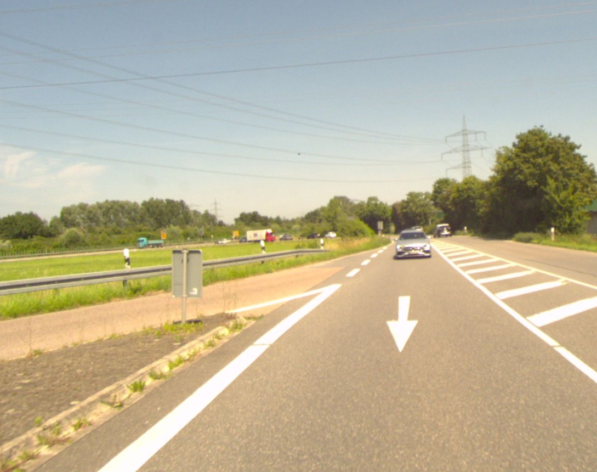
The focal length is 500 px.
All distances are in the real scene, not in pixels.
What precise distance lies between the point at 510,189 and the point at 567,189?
271 inches

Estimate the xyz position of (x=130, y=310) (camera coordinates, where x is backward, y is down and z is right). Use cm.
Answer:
(-1332, 181, -389)

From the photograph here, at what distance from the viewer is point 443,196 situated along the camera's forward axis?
236ft

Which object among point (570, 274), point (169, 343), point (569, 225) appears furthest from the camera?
point (569, 225)

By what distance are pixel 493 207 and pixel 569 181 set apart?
20216 millimetres

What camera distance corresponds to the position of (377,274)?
18125 mm

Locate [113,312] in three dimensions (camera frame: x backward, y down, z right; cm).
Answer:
(-1318, 182, -422)

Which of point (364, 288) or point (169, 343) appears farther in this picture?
point (364, 288)

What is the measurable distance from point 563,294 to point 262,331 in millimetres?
6771

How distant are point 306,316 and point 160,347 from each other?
3.10 m

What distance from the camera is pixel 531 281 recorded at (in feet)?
43.3

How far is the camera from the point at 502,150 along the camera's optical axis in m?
44.5

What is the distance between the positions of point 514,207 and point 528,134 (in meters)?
7.38

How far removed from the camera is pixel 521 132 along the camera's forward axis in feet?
130

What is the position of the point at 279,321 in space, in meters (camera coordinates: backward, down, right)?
(-9.53, 1.59, -0.24)

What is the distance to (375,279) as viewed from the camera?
16411 millimetres

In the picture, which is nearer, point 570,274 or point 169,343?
point 169,343

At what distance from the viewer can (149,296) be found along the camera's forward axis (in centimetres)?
1591

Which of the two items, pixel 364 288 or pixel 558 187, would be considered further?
pixel 558 187

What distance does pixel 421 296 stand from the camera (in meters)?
11.5

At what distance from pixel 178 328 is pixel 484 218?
53.1 meters

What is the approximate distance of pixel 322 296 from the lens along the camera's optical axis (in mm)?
12925

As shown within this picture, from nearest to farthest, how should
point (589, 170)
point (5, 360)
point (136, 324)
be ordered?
point (5, 360)
point (136, 324)
point (589, 170)
